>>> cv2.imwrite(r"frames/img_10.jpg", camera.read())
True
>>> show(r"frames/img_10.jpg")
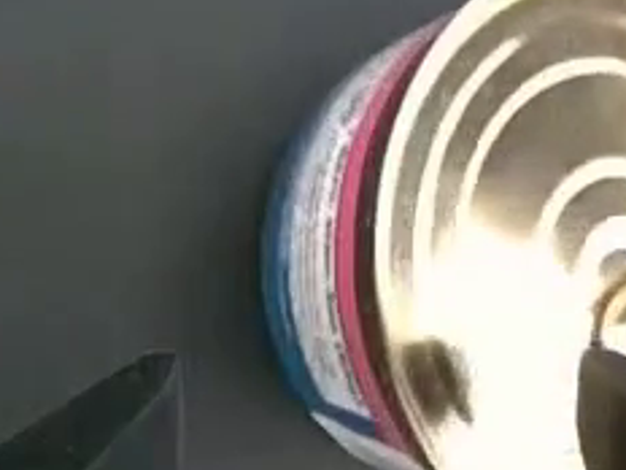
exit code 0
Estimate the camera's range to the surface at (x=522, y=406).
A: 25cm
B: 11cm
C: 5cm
B
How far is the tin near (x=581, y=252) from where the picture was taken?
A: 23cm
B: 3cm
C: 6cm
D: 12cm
D
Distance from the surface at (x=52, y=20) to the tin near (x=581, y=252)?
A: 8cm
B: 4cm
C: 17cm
A
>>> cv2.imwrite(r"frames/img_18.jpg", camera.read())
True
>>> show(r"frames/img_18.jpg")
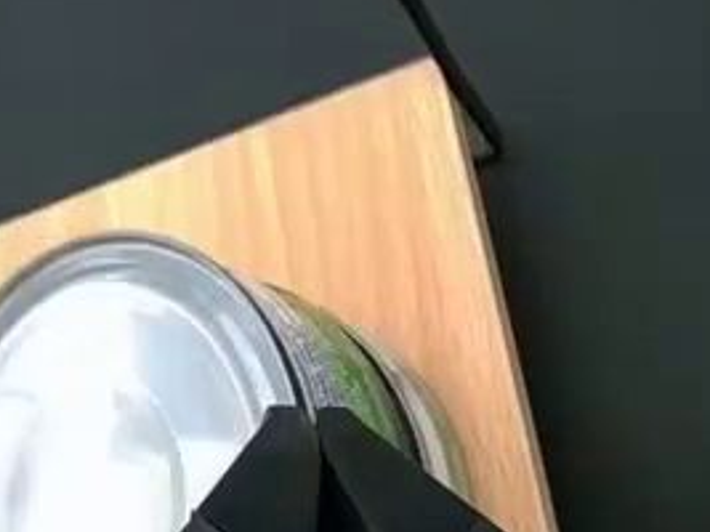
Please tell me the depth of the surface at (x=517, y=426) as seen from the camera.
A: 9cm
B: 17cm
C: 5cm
B
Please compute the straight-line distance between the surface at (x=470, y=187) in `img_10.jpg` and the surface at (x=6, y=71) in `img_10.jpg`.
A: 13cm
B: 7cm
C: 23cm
B
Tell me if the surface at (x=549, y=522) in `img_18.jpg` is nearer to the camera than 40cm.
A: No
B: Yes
B
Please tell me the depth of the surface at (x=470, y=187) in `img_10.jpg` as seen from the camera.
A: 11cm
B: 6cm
A
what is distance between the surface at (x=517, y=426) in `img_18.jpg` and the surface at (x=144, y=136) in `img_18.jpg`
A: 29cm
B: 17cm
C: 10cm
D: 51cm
B
